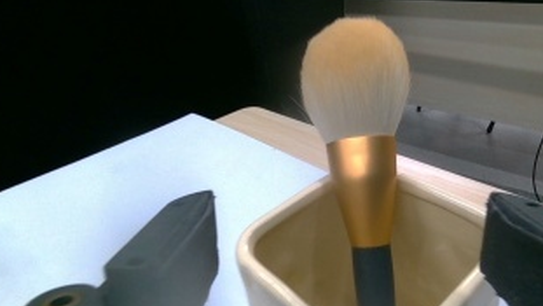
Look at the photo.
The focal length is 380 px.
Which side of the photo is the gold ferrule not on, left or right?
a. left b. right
a.
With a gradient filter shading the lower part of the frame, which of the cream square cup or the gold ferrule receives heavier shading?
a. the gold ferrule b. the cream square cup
b.
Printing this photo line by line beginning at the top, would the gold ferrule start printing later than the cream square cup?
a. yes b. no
b.
